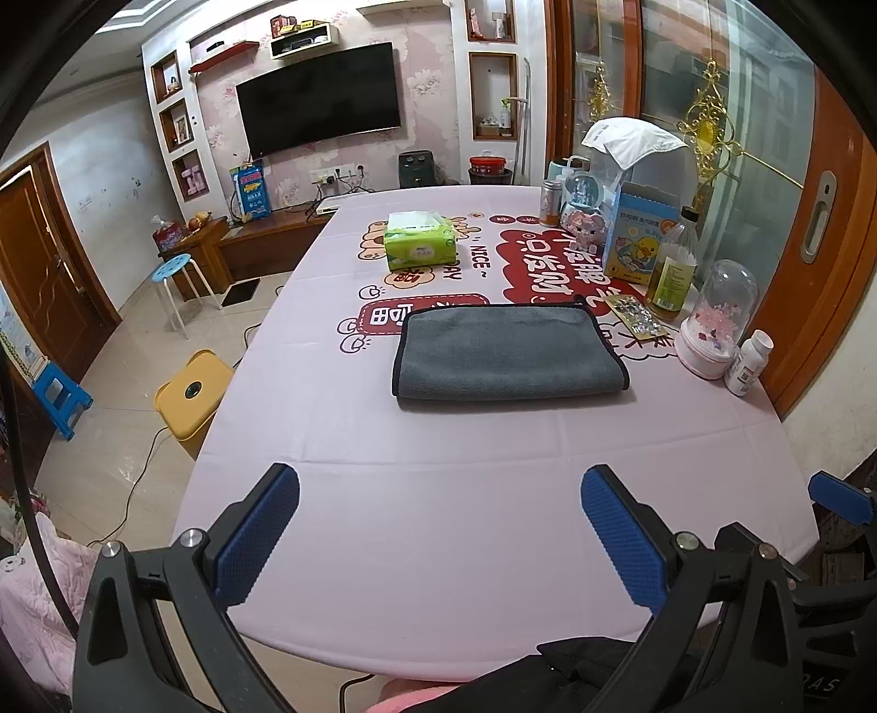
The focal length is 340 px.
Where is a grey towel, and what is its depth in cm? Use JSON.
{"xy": [458, 352], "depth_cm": 45.5}
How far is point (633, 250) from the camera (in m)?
0.531
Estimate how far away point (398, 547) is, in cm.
29.9
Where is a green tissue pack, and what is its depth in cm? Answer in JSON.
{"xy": [418, 238], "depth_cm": 59.5}
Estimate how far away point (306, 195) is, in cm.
214.5
